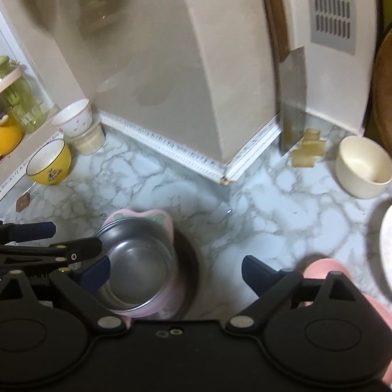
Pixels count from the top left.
the plastic cup at x=17, y=98 vs the pink flower-shaped dish at x=148, y=216, which is further away
The plastic cup.

So how far away from us is the cleaver at x=291, y=100 in this picture? (Unit: centimeters)
32.8 cm.

I want to know how far the pink flower-shaped dish at x=148, y=216 is from the cleaver at x=291, y=100. (Unit: centimeters)
29.5 cm.

